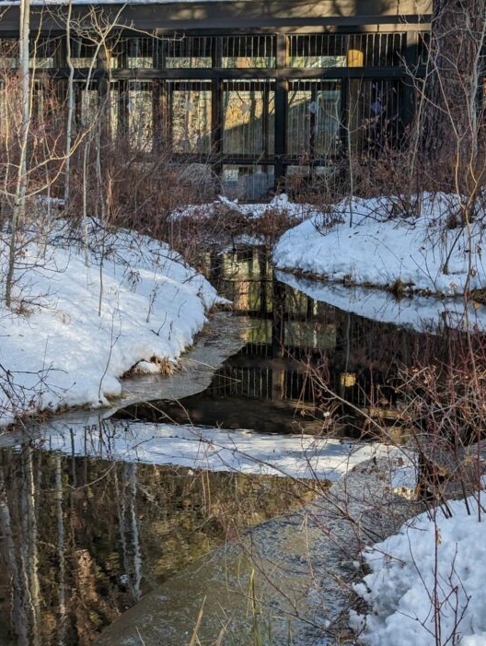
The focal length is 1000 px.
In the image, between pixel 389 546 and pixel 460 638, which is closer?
pixel 460 638

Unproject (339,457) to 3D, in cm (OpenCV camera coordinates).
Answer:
(56, 78, 581)

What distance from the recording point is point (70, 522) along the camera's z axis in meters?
4.99

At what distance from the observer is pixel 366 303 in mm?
10781

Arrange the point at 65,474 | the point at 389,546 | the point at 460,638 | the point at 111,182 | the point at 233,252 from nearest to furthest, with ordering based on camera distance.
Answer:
1. the point at 460,638
2. the point at 389,546
3. the point at 65,474
4. the point at 111,182
5. the point at 233,252

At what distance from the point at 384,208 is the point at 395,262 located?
3.86 ft

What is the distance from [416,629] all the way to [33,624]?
5.05 ft

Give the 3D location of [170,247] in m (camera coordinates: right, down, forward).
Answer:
(-0.81, -0.85, 11.30)

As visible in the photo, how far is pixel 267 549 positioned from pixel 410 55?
43.2ft

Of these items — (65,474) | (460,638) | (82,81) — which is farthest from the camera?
(82,81)

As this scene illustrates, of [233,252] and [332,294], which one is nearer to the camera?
[332,294]

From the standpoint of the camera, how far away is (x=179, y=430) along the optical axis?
21.3 feet

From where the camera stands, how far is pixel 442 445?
4.50m

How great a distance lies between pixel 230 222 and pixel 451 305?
5.97m

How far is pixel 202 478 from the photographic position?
5580 mm

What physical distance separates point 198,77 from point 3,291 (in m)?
10.9

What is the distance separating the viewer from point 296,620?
3.97 m

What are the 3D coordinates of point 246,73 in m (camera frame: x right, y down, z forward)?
(0.05, -4.34, 17.29)

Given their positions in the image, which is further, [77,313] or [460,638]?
[77,313]

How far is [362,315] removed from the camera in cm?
1012

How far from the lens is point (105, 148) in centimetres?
1211

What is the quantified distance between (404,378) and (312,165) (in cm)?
966

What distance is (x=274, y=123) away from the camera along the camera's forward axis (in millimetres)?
17446
